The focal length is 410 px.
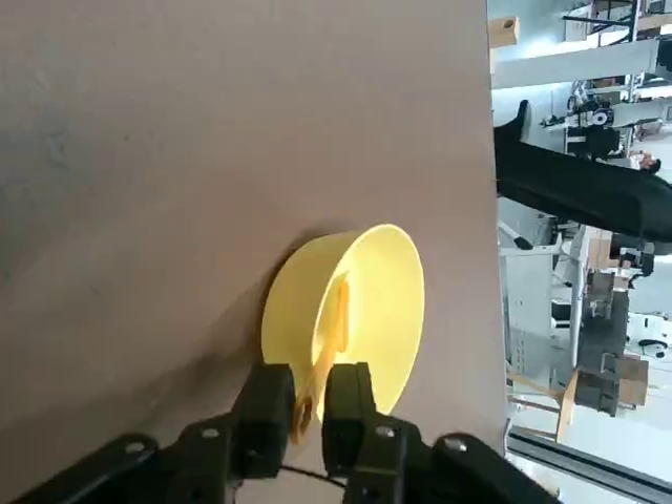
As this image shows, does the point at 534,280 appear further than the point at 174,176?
Yes

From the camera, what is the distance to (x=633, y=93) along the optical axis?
469.2 centimetres

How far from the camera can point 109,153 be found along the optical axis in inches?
5.62

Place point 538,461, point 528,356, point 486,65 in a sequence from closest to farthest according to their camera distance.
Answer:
point 486,65
point 538,461
point 528,356

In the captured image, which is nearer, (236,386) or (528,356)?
(236,386)

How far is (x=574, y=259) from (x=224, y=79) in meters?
2.210

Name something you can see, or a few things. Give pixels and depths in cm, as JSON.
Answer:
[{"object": "brush", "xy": [335, 326], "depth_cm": 23.7}, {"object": "yellow cup", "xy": [391, 306], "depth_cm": 27.1}]

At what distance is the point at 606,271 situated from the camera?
2136mm

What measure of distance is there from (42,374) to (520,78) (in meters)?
1.955

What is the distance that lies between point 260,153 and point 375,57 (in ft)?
0.419

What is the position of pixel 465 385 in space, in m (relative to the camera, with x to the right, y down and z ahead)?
(0.167, 0.171, 0.535)

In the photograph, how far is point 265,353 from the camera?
0.209 m

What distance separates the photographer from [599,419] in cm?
305.0

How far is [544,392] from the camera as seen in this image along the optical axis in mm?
2567

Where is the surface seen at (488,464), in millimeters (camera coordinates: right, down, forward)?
(34, 48, 93)

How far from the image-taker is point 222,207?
18.5 centimetres

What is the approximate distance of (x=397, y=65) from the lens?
0.298m

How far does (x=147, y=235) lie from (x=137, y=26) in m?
0.076
